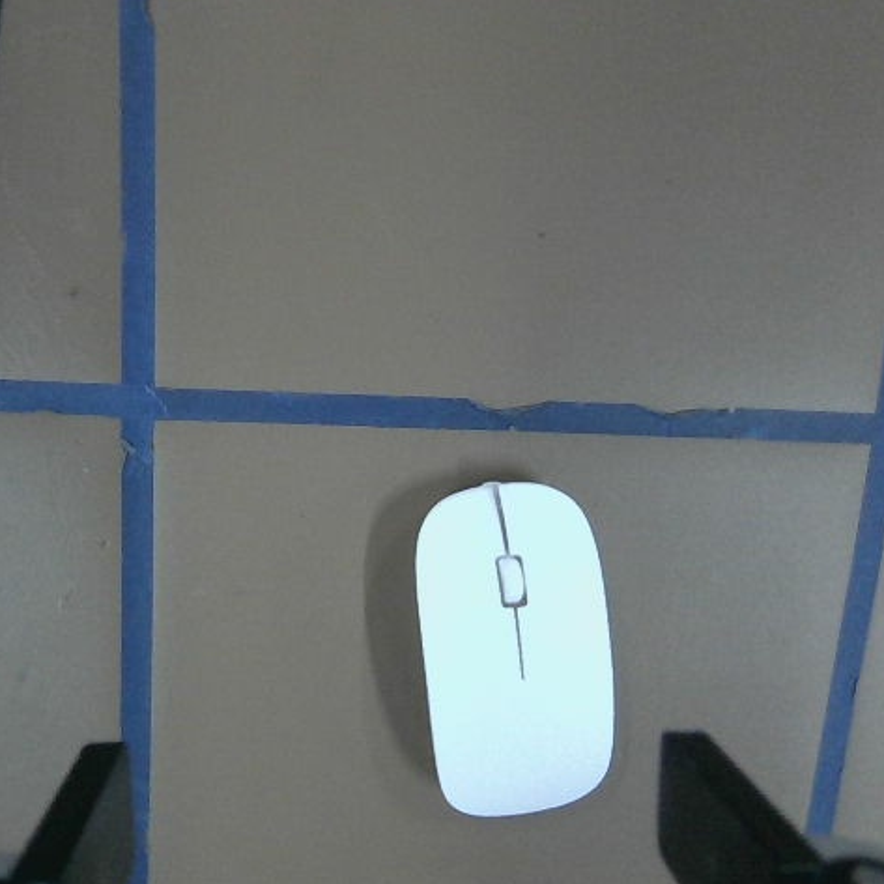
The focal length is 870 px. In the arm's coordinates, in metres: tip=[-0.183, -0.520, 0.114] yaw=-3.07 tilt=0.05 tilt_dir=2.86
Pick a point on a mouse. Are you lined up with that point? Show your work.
Mouse: pixel (516, 651)
Going straight down, the gripper lands at: (345, 574)
Error right in the picture ≈ 0.049 m
Error up in the picture ≈ -0.018 m
Picture right, in the arm's axes = (cos(yaw), sin(yaw)) = (cos(-3.07), sin(-3.07)) = (-0.997, -0.072)
Picture up, in the arm's axes = (-sin(yaw), cos(yaw)) = (0.072, -0.997)
Move = error right × picture right + error up × picture up = 0.049 × (-0.997, -0.072) + (-0.018) × (0.072, -0.997) = (-0.050, 0.014) m
Goal = tip + move = (-0.183, -0.520) + (-0.050, 0.014) = (-0.233, -0.506) m
Distance to move = √((-0.050)² + 0.014²) = 0.052 m
Lined up (within 0.02 m)? 0.052 ≥ 0.02, so no
